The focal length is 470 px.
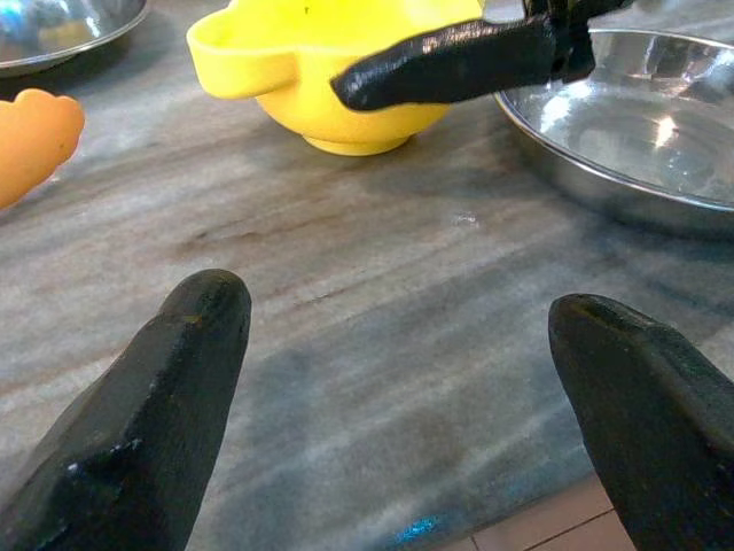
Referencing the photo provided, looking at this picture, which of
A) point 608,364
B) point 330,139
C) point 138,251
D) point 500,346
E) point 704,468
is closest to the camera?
point 704,468

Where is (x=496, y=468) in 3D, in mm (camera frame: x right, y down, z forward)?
(32, 50, 120)

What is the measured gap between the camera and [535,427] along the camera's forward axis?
0.129 metres

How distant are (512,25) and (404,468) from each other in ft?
0.406

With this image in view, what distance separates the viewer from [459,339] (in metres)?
0.147

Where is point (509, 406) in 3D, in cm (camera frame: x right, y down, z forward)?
(3.9, 3.8, 13.3)

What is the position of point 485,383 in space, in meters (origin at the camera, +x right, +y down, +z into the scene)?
(0.033, 0.032, 0.137)

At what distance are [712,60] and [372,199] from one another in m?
0.178

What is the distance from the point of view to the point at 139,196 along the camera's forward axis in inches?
7.55

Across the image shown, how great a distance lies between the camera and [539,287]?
0.533 ft

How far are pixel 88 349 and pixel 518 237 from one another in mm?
152

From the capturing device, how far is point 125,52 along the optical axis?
0.931 ft

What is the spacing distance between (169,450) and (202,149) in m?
0.180

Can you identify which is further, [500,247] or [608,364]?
[500,247]

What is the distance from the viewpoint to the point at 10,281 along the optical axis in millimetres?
159

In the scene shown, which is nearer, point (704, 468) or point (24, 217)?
point (704, 468)

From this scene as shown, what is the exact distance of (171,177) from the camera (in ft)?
0.661

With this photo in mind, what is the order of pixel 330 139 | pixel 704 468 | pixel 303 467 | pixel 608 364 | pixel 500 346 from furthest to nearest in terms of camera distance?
pixel 330 139
pixel 500 346
pixel 303 467
pixel 608 364
pixel 704 468

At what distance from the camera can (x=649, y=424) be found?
6.9 cm

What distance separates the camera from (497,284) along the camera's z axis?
0.163m

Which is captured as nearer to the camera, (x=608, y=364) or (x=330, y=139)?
(x=608, y=364)

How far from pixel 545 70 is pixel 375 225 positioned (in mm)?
79

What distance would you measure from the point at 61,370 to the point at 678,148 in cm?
25.8
